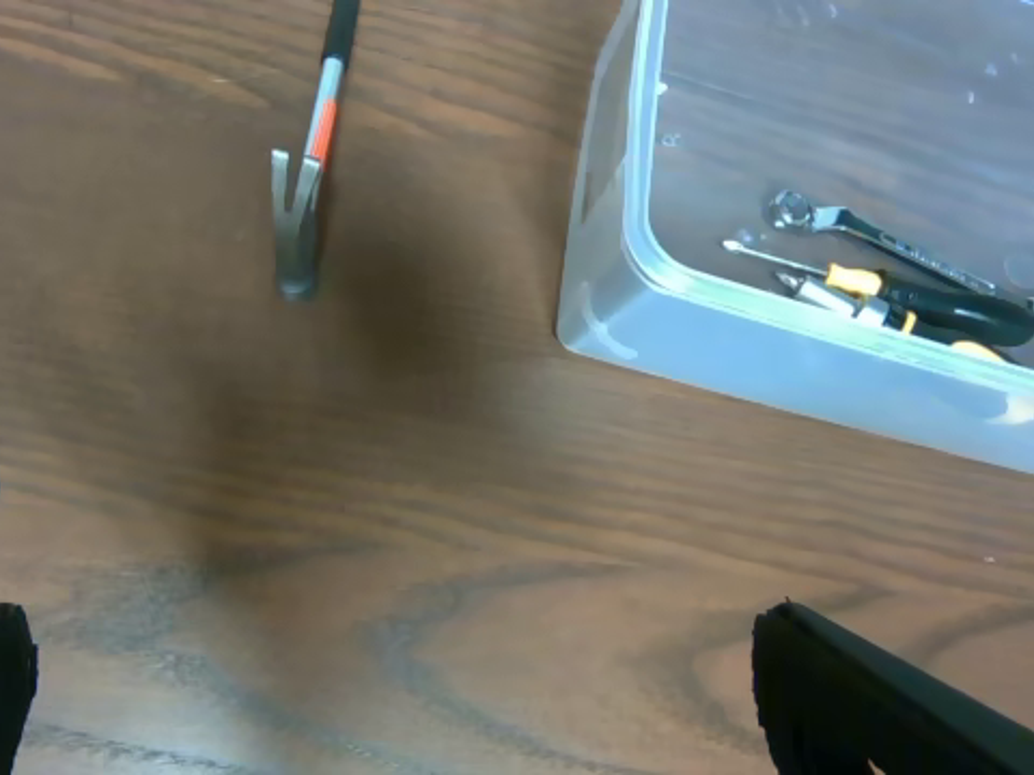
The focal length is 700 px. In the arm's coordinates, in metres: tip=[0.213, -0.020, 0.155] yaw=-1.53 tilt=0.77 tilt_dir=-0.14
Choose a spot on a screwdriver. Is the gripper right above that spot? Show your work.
Screwdriver: at (989, 319)
Going straight down, the gripper lands at: (330, 615)
Error right in the image ~ 0.292 m
Error up in the image ~ 0.131 m
Image right, in the arm's axes = (cos(yaw), sin(yaw)) = (cos(-1.53), sin(-1.53)) = (0.041, -0.999)
Image up, in the arm's axes = (-sin(yaw), cos(yaw)) = (0.999, 0.041)
Move = error right * image right + error up * image up = 0.292 * (0.041, -0.999) + 0.131 * (0.999, 0.041) = (0.143, -0.286) m
Target = tip + move = (0.213, -0.020) + (0.143, -0.286) = (0.356, -0.306) m
Distance to move = sqrt(0.143**2 + (-0.286)**2) = 0.320 m
Lined up (within 0.02 m)? 0.320 >= 0.02, so no
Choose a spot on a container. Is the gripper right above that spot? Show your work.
Container: at (910, 108)
Going straight down, the gripper lands at: (330, 615)
Error right in the image ~ 0.292 m
Error up in the image ~ 0.258 m
Image right, in the arm's axes = (cos(yaw), sin(yaw)) = (cos(-1.53), sin(-1.53)) = (0.041, -0.999)
Image up, in the arm's axes = (-sin(yaw), cos(yaw)) = (0.999, 0.041)
Move = error right * image right + error up * image up = 0.292 * (0.041, -0.999) + 0.258 * (0.999, 0.041) = (0.270, -0.281) m
Target = tip + move = (0.213, -0.020) + (0.270, -0.281) = (0.483, -0.301) m
Distance to move = sqrt(0.270**2 + (-0.281)**2) = 0.390 m
Lined up (within 0.02 m)? 0.390 >= 0.02, so no
